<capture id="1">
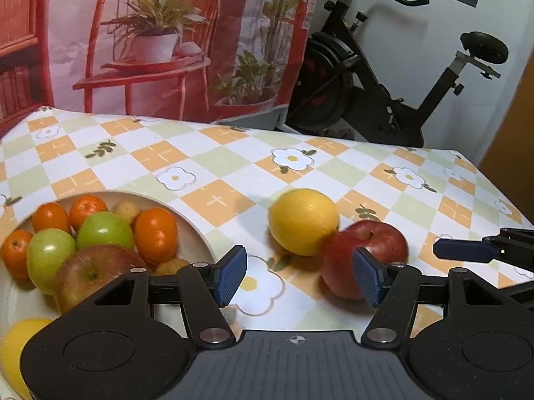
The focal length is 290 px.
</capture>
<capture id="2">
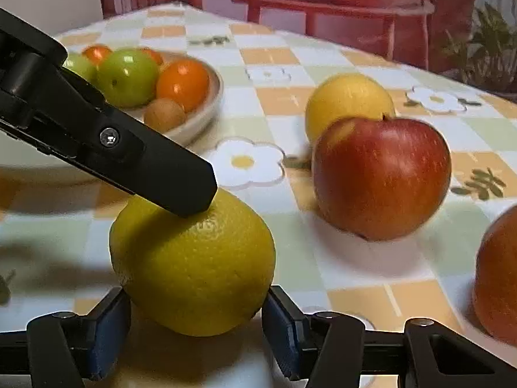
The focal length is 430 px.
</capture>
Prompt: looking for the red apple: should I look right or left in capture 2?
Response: right

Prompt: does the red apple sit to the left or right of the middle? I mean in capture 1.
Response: right

